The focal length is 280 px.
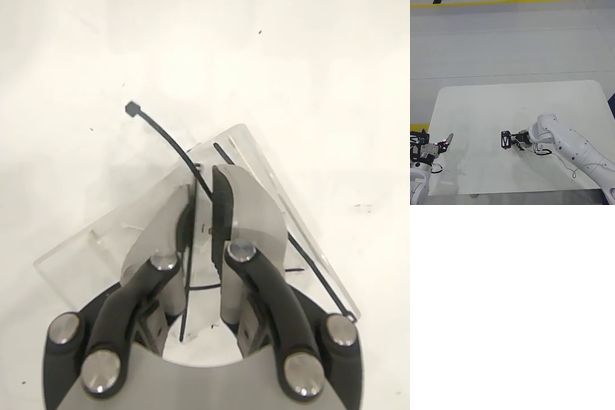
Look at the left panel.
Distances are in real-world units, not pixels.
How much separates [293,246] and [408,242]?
6.7 cm

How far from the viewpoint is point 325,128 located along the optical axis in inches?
5.26

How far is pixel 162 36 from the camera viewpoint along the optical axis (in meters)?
0.12

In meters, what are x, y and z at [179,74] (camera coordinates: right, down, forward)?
(-0.010, -0.061, 0.123)

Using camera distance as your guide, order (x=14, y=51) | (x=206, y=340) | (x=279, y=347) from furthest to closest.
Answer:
1. (x=206, y=340)
2. (x=14, y=51)
3. (x=279, y=347)

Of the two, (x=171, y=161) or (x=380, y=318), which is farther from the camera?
(x=380, y=318)

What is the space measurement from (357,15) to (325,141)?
6.1cm

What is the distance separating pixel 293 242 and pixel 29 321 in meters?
0.15

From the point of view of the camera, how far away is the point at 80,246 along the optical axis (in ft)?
0.46

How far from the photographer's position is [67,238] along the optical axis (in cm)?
13.9

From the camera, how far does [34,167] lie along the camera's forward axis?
129mm

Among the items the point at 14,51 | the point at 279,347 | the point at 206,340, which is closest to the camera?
the point at 279,347

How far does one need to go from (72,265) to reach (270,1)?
16.3 cm

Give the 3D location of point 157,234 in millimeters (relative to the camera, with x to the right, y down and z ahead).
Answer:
(-16, 10, 98)

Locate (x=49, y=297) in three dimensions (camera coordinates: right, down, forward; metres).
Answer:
(-0.083, 0.051, 0.147)

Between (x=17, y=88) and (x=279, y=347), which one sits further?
(x=17, y=88)

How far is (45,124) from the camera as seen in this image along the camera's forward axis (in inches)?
4.90

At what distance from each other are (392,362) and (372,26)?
7.71 inches

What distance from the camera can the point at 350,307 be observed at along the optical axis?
0.524ft

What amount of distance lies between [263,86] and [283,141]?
0.093 feet

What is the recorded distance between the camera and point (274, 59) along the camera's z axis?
0.406 ft

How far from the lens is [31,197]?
13.3cm

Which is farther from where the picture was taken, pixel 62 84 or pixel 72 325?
pixel 62 84
